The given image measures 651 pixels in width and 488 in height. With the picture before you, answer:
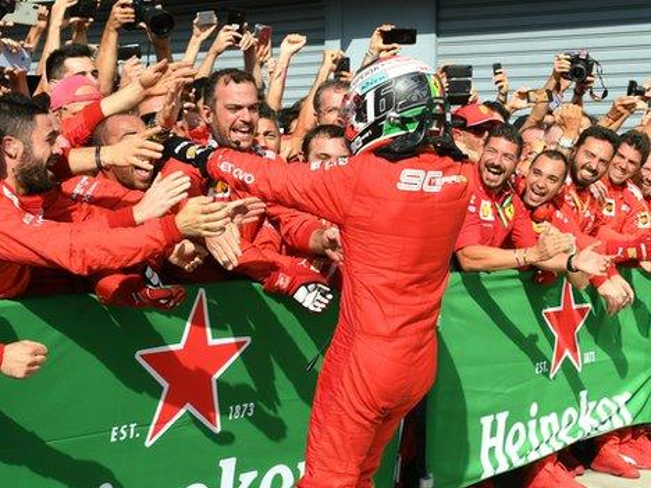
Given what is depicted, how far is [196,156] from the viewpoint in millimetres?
4467

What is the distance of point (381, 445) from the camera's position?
4555 mm

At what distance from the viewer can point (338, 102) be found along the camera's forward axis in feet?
23.1

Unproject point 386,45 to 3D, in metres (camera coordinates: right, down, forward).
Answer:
(0.44, -1.46, 8.03)

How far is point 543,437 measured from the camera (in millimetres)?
6556

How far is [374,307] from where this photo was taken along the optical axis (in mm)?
4325

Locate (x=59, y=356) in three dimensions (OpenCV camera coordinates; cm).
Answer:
(-101, 43, 420)

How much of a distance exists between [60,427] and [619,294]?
11.6 feet

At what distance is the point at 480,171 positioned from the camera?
20.5ft

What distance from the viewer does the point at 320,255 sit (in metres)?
5.22

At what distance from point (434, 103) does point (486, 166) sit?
6.40 feet

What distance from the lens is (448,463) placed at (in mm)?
5888

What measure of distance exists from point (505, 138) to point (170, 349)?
8.27 feet

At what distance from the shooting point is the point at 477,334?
19.9 feet

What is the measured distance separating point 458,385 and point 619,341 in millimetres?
1699

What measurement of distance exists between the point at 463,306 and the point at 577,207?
1700 millimetres

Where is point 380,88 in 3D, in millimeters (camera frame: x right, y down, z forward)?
(217, -615, 4325)

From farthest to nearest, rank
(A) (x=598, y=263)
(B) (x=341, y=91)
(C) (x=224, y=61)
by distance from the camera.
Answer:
(C) (x=224, y=61) → (B) (x=341, y=91) → (A) (x=598, y=263)

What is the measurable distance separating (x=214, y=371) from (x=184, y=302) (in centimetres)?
35

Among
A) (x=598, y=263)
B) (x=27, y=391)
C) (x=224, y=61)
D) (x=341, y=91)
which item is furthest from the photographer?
(x=224, y=61)

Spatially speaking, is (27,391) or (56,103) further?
(56,103)

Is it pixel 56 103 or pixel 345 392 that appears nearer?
pixel 345 392

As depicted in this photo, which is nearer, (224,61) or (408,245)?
(408,245)
